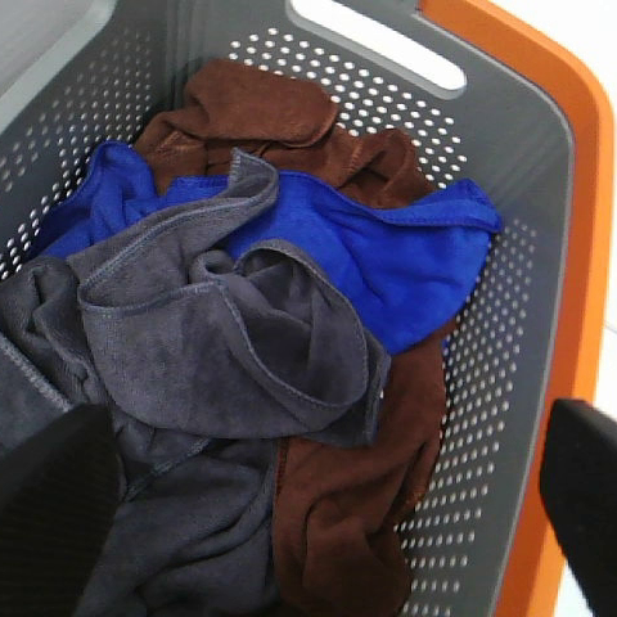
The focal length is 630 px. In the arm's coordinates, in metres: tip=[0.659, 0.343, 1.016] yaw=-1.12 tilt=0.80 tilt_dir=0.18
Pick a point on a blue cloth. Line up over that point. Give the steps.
Blue cloth: pixel (406, 264)
Where the gripper would land: (204, 509)
Error right in the picture ~ 0.115 m
Error up in the picture ~ 0.148 m
Picture right, in the arm's axes = (cos(yaw), sin(yaw)) = (cos(-1.12), sin(-1.12)) = (0.436, -0.900)
Picture up, in the arm's axes = (-sin(yaw), cos(yaw)) = (0.900, 0.436)
Move = error right * picture right + error up * picture up = 0.115 * (0.436, -0.900) + 0.148 * (0.900, 0.436) = (0.183, -0.039) m
New position = tip + move = (0.659, 0.343) + (0.183, -0.039) = (0.842, 0.304) m
Length of the move = sqrt(0.183**2 + (-0.039)**2) = 0.187 m
Lined up already (within 0.02 m)? 0.187 >= 0.02, so no
